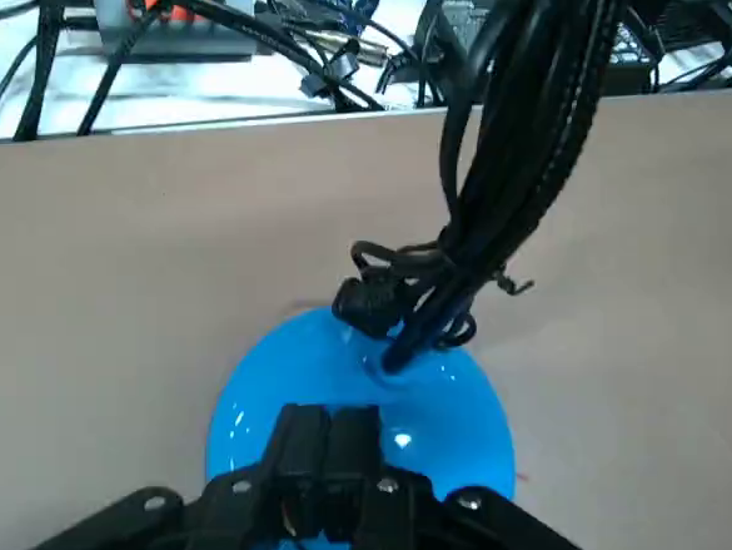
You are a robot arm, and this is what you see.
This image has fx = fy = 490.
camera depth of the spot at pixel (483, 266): 5.5 inches.
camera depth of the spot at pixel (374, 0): 15.2 inches.
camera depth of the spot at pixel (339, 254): 10.6 inches.
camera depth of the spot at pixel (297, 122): 12.0 inches.
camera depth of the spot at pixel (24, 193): 9.5 inches.
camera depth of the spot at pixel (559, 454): 9.6 inches.
